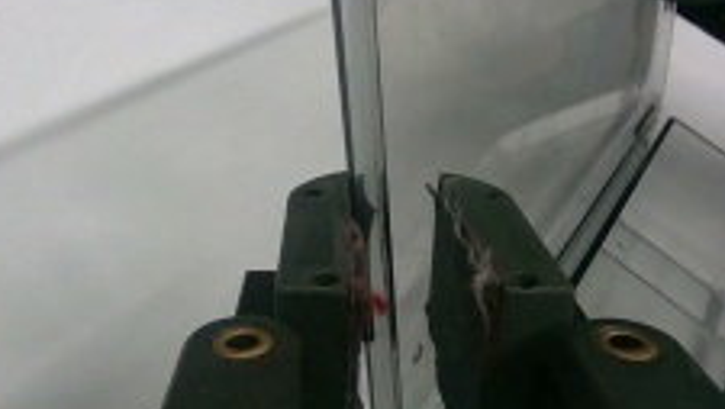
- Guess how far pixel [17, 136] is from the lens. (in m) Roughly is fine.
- 0.19 metres
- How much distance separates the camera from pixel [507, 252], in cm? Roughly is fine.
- 8 centimetres
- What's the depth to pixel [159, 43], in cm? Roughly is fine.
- 24 centimetres
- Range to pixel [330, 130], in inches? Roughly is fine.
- 9 inches
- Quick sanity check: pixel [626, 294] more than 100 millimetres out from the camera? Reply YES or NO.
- YES
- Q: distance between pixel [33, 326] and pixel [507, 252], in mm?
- 118 millimetres
